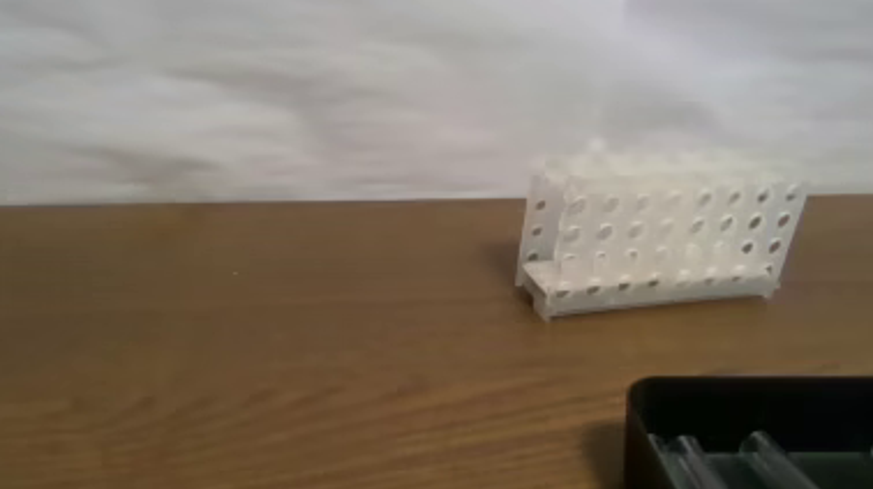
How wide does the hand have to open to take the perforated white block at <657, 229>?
~9.8 centimetres

